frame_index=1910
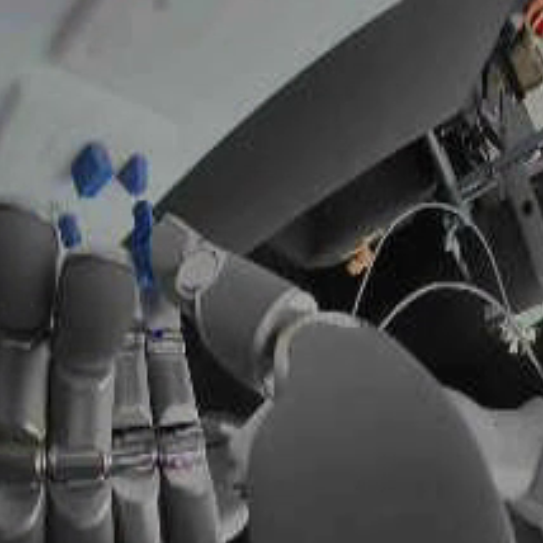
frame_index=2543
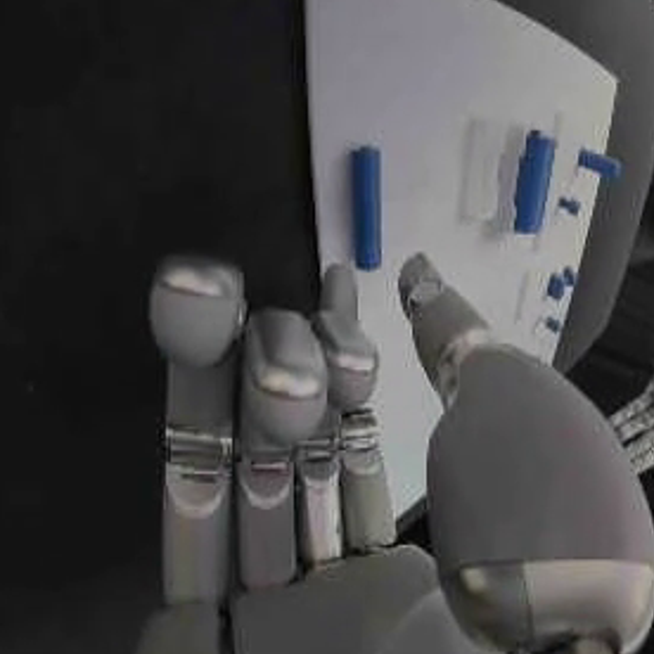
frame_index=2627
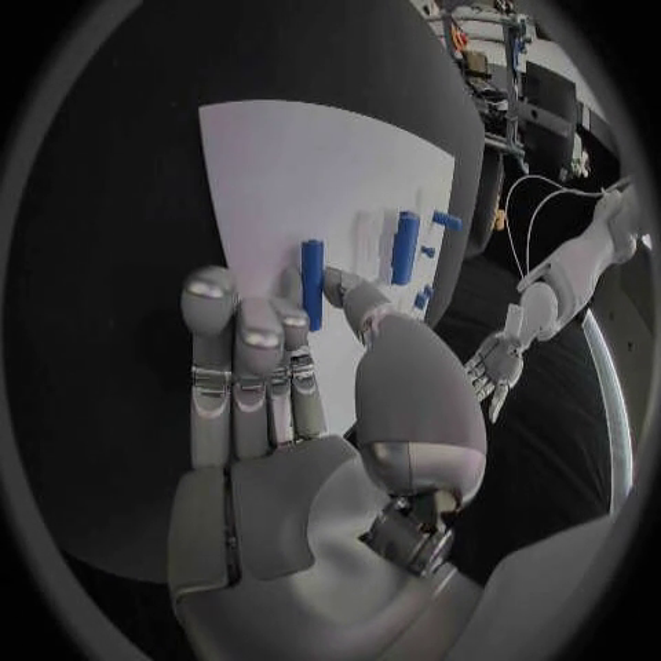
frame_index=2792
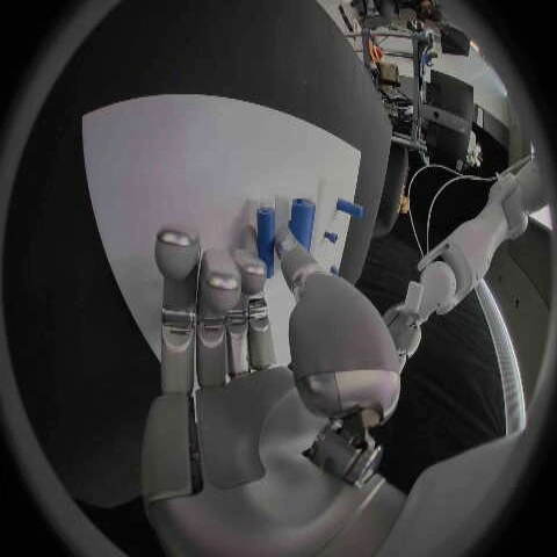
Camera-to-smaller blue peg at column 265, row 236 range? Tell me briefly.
Estimated at 125 mm.
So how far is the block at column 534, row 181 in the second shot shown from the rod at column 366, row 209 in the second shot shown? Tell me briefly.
Around 131 mm, point to point.
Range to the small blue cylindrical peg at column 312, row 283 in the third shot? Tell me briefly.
I'd estimate 123 mm.
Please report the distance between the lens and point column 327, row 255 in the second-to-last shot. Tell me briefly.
Roughly 141 mm from the viewpoint.
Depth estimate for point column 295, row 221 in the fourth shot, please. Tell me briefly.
Its depth is about 142 mm.
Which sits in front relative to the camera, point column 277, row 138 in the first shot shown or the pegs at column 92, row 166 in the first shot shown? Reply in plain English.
Looks like the pegs at column 92, row 166 in the first shot shown.
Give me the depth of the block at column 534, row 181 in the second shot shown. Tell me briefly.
182 mm.
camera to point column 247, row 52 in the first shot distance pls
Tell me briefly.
That's 194 mm.
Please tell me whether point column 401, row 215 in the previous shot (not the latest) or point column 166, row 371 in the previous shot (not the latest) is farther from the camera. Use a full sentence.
Point column 401, row 215 in the previous shot (not the latest), it's more distant.
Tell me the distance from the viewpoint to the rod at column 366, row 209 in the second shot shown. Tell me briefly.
The depth is 150 mm.
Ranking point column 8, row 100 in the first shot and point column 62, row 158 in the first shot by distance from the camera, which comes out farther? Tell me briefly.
Point column 62, row 158 in the first shot is further.
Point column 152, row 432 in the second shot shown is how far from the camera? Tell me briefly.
Maybe 160 mm.
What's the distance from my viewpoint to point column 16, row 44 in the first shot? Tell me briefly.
About 102 mm.
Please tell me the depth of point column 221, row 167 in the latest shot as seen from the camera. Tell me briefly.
Maybe 98 mm.
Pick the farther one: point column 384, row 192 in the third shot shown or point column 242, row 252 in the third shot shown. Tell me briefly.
That's point column 384, row 192 in the third shot shown.
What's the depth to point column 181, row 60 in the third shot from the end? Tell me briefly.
I'd estimate 107 mm.
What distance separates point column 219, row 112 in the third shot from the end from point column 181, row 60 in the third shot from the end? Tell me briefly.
Approximately 24 mm.
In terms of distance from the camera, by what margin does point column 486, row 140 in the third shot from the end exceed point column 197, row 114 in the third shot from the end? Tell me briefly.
Roughly 64 mm.
